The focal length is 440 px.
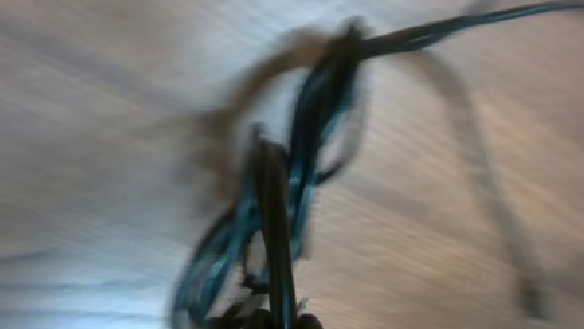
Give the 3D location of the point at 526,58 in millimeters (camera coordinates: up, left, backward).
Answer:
(60, -133, -247)

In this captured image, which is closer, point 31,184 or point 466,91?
point 31,184

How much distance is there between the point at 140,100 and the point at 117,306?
0.105 meters

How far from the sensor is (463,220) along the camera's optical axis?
0.260m

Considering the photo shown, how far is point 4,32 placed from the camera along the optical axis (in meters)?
0.182

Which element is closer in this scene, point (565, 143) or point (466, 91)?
point (466, 91)

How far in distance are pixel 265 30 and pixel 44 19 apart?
9.4 cm

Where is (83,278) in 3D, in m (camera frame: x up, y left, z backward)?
(-0.056, 0.102, -0.211)

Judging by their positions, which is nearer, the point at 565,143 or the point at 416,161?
the point at 416,161

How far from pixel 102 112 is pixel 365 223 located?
146 mm

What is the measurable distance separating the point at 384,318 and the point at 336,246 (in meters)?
0.060

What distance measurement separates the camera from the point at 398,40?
0.226 metres

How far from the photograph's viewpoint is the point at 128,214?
8.28 inches

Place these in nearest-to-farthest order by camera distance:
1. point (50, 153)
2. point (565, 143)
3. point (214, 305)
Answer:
point (50, 153) < point (214, 305) < point (565, 143)

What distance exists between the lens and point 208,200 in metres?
0.219

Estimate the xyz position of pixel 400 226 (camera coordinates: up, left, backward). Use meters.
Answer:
(-0.036, -0.062, -0.250)

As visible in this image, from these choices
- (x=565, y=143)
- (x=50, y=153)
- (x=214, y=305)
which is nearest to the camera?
(x=50, y=153)

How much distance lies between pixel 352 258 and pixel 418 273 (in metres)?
0.045

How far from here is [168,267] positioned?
8.69 inches

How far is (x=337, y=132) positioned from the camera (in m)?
0.226

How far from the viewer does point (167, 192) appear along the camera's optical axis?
8.37 inches

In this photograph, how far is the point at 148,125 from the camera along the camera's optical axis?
20.4cm

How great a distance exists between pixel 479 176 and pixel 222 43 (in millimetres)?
165
